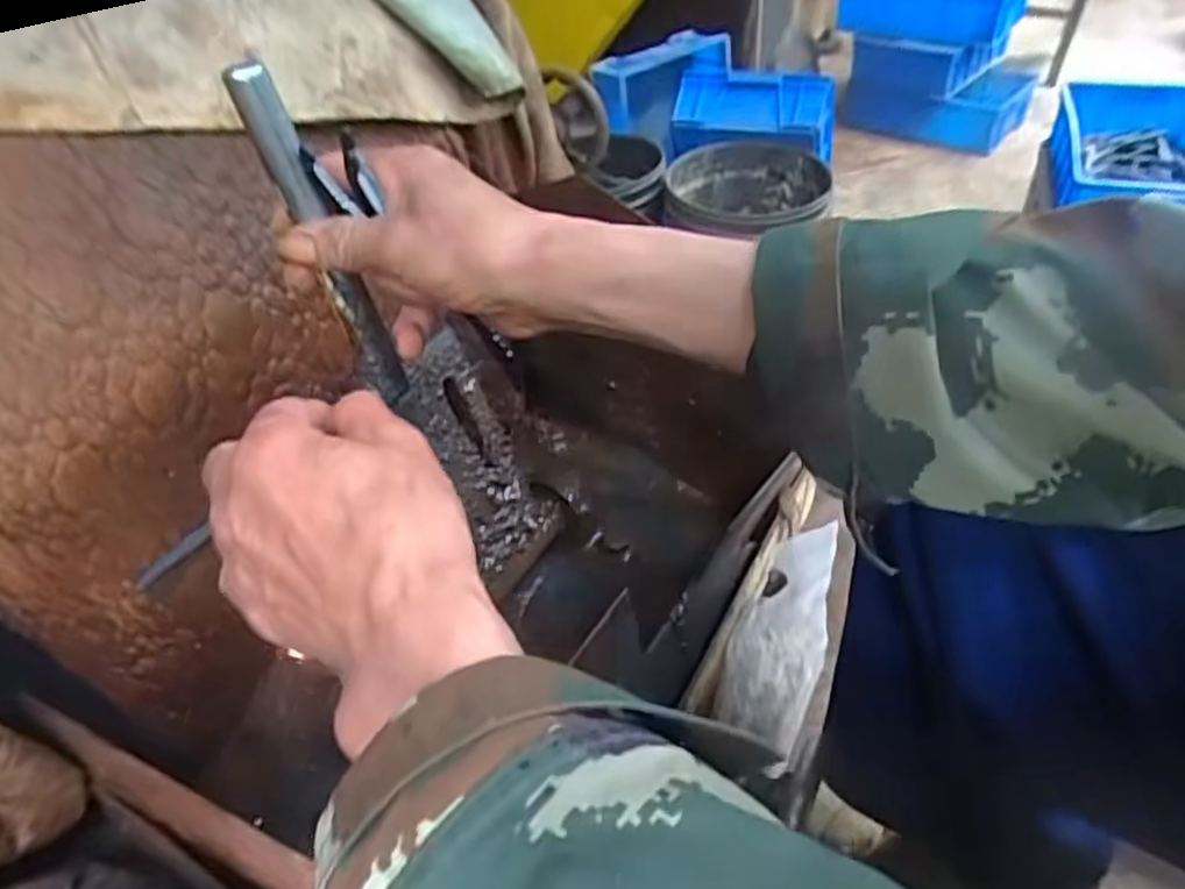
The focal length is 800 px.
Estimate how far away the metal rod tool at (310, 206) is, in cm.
39.4
